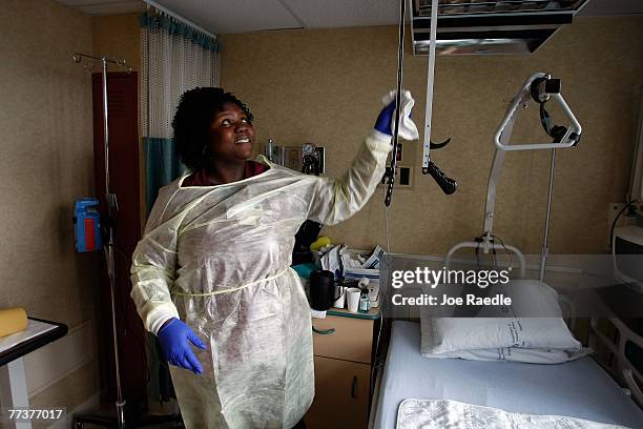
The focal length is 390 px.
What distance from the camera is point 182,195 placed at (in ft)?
4.21

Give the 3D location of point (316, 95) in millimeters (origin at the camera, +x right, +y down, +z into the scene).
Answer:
(-27, -672, 2209)

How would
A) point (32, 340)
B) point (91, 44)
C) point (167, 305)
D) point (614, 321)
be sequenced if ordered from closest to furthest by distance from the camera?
point (167, 305)
point (32, 340)
point (614, 321)
point (91, 44)

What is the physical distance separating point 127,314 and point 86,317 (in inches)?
8.7

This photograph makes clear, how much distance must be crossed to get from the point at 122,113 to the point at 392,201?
4.98ft

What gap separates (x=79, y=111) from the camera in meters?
2.04

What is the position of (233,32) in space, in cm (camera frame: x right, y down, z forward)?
(-51, -105, 226)

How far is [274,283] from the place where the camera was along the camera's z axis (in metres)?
1.31

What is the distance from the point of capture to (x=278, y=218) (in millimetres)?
1302

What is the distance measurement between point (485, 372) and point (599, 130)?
1.29 m

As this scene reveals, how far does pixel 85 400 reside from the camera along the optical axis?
2176 mm

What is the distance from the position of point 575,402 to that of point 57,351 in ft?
7.67

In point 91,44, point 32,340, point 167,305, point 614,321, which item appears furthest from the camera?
point 91,44

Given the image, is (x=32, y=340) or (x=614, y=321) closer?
(x=32, y=340)

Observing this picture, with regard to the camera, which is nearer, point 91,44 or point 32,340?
point 32,340

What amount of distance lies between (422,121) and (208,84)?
1202mm

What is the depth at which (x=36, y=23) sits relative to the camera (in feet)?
5.86

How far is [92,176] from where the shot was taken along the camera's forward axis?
2148 mm

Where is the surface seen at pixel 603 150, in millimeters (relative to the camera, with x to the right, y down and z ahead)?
(1372, -309, 1906)

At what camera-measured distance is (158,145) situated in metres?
1.89

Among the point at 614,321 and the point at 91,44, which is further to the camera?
the point at 91,44

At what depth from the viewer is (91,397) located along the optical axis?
7.26 ft

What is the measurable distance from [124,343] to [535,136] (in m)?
2.48
